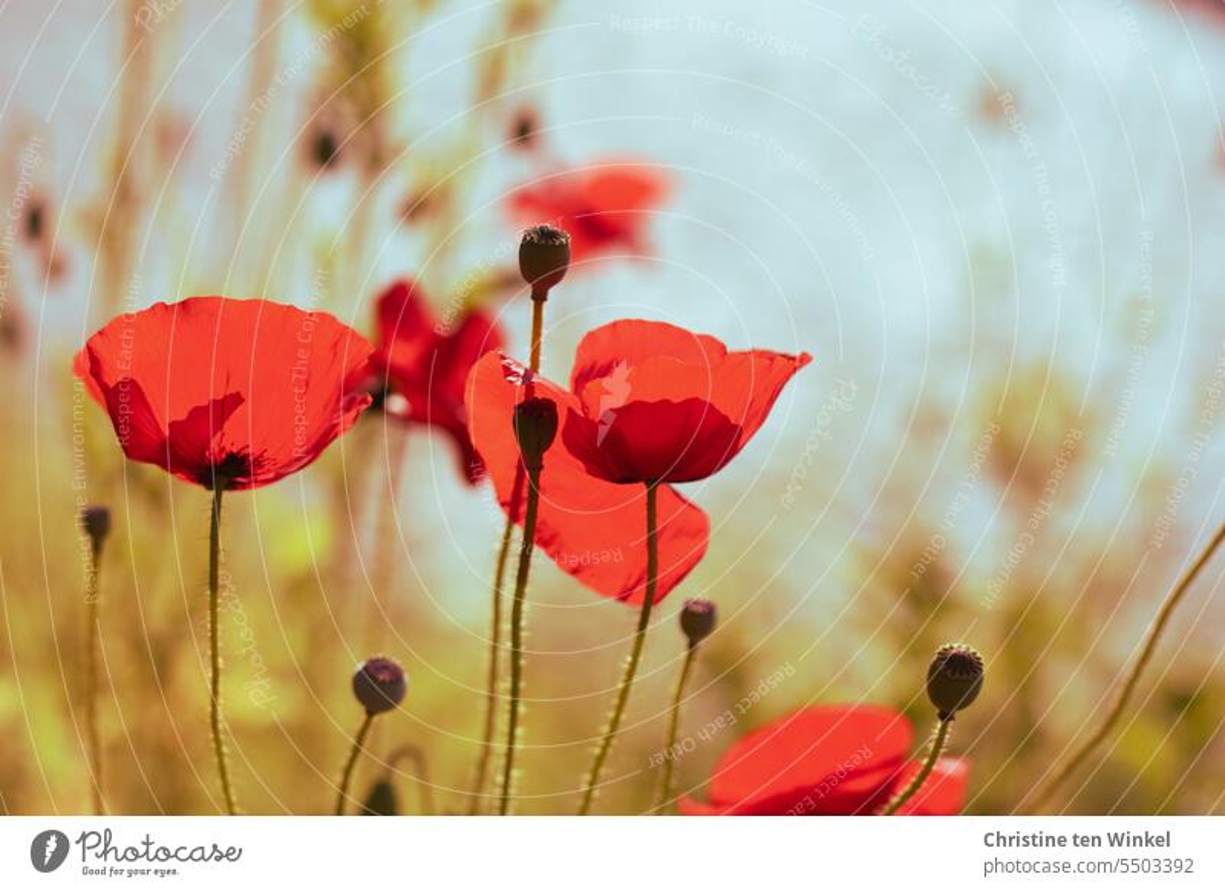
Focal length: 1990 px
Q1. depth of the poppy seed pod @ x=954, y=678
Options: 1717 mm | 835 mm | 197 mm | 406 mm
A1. 406 mm

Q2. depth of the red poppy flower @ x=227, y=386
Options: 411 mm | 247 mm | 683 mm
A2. 411 mm

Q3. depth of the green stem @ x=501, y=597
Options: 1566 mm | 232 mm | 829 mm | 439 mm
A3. 439 mm

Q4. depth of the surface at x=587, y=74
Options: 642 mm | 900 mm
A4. 642 mm

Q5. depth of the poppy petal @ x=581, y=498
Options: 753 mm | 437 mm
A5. 437 mm

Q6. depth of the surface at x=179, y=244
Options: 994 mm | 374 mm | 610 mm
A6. 610 mm

